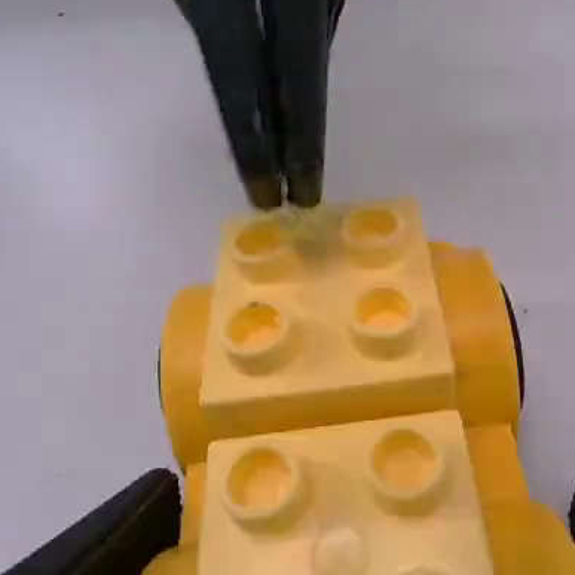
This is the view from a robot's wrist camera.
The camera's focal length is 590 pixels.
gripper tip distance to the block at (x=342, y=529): 1.3 inches
